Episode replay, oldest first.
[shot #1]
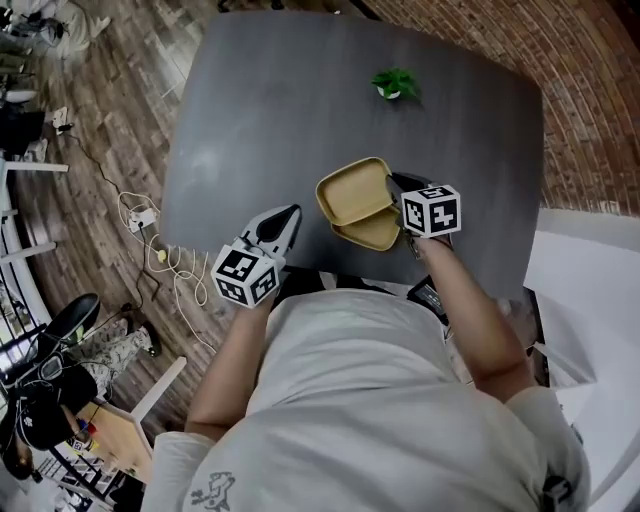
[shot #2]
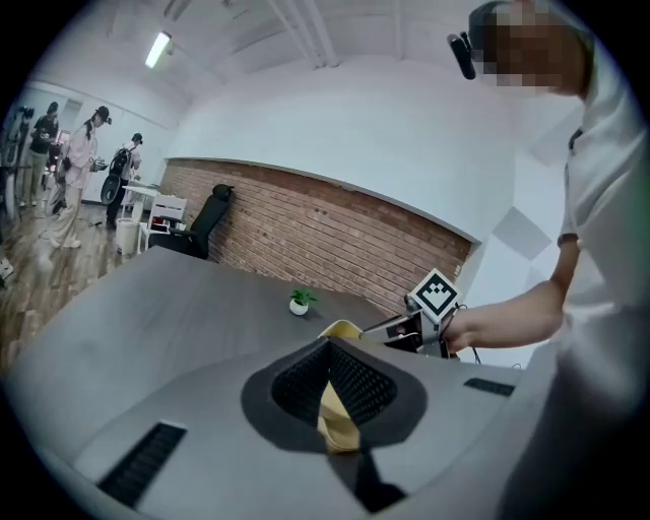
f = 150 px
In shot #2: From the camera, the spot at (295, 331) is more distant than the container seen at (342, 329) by 131 mm.
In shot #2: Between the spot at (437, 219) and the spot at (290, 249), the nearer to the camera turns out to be the spot at (437, 219).
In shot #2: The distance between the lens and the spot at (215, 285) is 447 mm.
